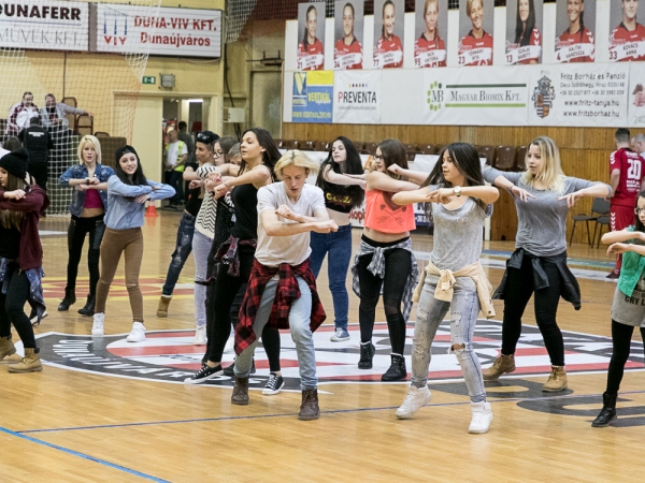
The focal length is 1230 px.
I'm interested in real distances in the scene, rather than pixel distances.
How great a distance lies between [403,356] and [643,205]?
2.73 m

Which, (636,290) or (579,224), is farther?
(579,224)

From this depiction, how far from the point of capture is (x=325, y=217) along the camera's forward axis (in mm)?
7829

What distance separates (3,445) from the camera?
265 inches

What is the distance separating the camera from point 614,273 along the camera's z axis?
1753 centimetres

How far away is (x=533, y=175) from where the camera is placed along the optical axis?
8734 millimetres

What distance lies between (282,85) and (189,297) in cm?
1711

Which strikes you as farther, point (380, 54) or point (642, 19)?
point (380, 54)

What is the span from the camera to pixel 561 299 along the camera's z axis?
49.6 ft

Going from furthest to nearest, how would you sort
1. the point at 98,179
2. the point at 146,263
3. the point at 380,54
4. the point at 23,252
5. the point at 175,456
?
the point at 380,54 → the point at 146,263 → the point at 98,179 → the point at 23,252 → the point at 175,456

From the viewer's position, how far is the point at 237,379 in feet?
26.9

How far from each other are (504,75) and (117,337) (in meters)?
15.2

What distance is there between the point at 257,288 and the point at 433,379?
2026 millimetres

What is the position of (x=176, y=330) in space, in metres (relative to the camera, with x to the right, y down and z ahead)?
(-1.39, 0.85, 11.75)

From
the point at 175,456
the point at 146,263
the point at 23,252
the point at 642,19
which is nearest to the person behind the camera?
the point at 175,456

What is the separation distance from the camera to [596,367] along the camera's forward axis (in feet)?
32.9

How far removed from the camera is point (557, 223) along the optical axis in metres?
8.77

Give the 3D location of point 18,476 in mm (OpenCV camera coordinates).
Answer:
(-1503, 1162, 6068)

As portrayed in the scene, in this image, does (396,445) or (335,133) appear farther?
(335,133)

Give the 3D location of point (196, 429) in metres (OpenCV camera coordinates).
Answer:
(-0.75, 1.12, 7.32)

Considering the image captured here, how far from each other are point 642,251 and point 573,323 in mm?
5686

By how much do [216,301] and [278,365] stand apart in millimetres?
684

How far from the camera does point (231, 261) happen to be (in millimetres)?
8487
